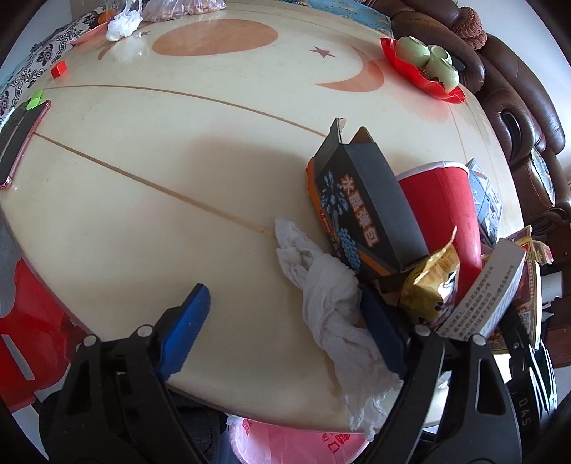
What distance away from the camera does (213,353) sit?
0.11 metres

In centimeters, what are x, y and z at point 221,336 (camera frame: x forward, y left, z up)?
(11.2, 3.7, -6.1)

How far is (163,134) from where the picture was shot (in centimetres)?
15.0

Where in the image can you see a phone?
[21, 143]

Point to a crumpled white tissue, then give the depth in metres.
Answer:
(328, 314), 0.100 metres

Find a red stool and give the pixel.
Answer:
(28, 321)

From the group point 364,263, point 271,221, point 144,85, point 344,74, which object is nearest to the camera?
point 364,263

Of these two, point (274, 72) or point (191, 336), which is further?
point (274, 72)

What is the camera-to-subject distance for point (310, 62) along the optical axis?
0.726 feet

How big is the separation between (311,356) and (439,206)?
11.6cm

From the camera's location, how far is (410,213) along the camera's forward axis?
3.79 inches

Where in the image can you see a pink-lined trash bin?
[292,442]

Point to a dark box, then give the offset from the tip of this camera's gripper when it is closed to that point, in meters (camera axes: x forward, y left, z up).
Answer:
(360, 211), offset (-0.029, -0.036, 0.044)

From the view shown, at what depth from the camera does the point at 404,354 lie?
64 mm

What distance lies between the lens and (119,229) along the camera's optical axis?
120mm

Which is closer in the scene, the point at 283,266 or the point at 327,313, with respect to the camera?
the point at 327,313

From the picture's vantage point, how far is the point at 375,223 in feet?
0.31

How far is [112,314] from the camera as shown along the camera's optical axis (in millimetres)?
101

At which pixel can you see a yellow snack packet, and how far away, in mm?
(428,285), 69 mm

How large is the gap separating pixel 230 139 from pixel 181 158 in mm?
41

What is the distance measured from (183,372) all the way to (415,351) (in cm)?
12.2

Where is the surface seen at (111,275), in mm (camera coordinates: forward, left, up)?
(109, 115, -30)

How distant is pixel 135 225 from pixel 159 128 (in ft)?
0.29
